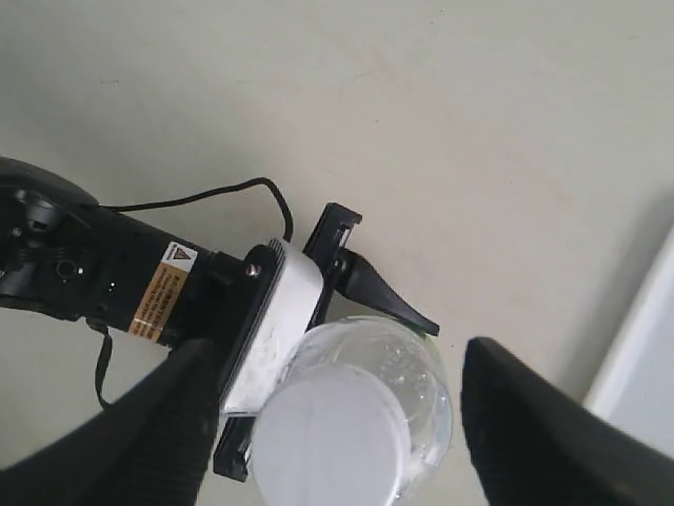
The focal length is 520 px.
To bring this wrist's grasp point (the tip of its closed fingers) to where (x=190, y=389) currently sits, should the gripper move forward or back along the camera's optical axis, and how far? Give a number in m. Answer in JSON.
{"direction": "back", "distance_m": 0.021}

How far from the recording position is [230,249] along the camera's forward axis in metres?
0.396

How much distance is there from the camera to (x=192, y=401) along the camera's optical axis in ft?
0.330

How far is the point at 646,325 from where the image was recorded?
328mm

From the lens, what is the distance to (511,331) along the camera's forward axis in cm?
34.8

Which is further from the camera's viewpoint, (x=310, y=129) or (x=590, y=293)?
(x=310, y=129)

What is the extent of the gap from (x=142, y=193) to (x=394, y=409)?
0.339 meters

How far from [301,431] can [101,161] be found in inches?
14.39

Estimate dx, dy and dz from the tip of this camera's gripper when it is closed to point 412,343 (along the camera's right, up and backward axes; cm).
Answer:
(2.7, -0.7, -7.1)

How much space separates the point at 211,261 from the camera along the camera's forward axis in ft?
0.907

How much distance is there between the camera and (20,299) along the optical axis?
10.18 inches

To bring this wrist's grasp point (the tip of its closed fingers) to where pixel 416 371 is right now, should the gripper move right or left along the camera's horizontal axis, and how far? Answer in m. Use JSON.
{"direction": "right", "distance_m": 0.026}

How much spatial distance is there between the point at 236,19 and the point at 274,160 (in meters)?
0.128

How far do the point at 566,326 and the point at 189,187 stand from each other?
291 mm

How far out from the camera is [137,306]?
26.6cm

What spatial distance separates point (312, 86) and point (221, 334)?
0.245 metres

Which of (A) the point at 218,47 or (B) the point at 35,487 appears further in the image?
(A) the point at 218,47

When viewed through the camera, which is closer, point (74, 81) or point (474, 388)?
point (474, 388)

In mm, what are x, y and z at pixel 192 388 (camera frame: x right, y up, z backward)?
(-27, -30, -100)

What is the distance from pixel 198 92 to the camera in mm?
424

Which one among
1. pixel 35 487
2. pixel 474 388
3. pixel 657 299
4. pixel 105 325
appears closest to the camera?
pixel 35 487

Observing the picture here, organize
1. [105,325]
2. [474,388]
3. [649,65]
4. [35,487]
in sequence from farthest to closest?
[649,65] > [105,325] > [474,388] > [35,487]

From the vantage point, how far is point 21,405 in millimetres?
401

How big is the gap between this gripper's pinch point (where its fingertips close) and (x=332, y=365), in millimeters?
19

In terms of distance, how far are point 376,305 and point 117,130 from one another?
0.899 feet

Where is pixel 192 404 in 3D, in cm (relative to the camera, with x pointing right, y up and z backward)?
(-2.8, -3.3, -10.1)

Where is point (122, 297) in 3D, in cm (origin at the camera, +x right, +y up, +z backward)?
(-10.8, -3.3, -26.5)
